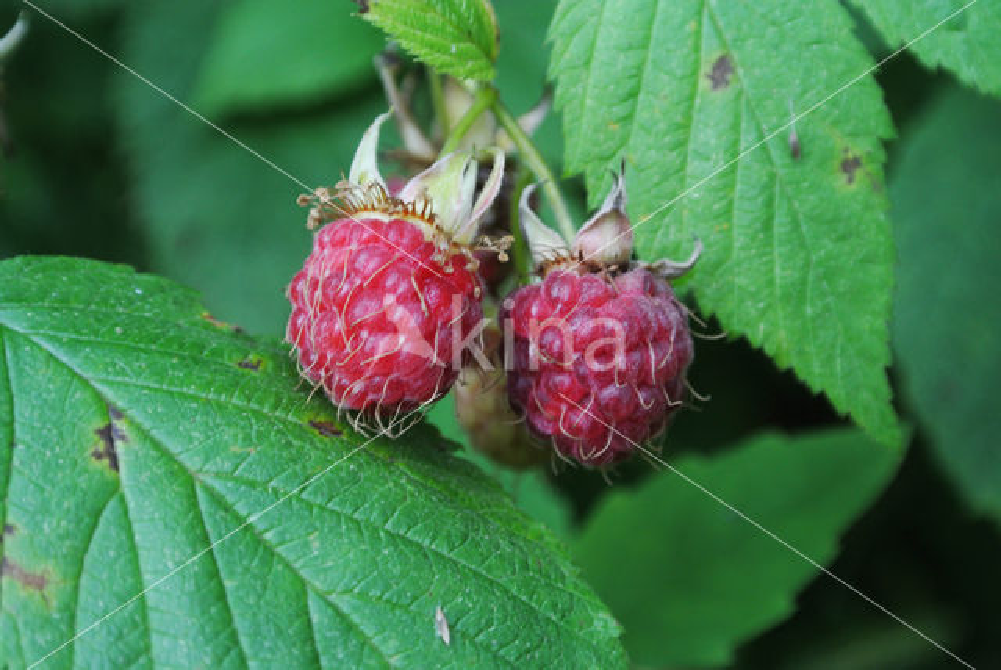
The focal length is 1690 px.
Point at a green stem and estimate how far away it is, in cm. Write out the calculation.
Pixel: (537, 168)
Edges: (496, 97), (573, 240)
Size in pixels = sqrt((573 - 496)^2 + (240 - 97)^2) = 162 px
Physical size: about 1.4 cm
Distance = focal length * physical size / size in pixels = 1690 * 1.4 / 162 = 14.6 cm
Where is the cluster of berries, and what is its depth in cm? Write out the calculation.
Pixel: (438, 327)
Edges: (310, 255), (682, 384)
Size in pixels = sqrt((682 - 310)^2 + (384 - 255)^2) = 394 px
Physical size: about 3.1 cm
Distance = focal length * physical size / size in pixels = 1690 * 3.1 / 394 = 13.3 cm
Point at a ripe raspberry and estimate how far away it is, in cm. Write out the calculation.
Pixel: (390, 287)
Edges: (355, 421), (387, 115)
Size in pixels = sqrt((387 - 355)^2 + (421 - 115)^2) = 308 px
Physical size: about 2.3 cm
Distance = focal length * physical size / size in pixels = 1690 * 2.3 / 308 = 12.6 cm
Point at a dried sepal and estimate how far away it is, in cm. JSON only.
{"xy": [607, 230], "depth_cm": 13.6}
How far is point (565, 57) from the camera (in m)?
0.14
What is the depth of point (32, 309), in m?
0.13
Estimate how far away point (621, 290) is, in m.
0.13
